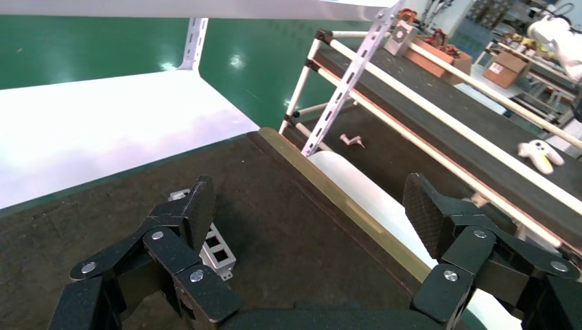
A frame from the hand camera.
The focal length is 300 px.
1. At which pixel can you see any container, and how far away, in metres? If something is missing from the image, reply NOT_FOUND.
(217, 249), 0.360m
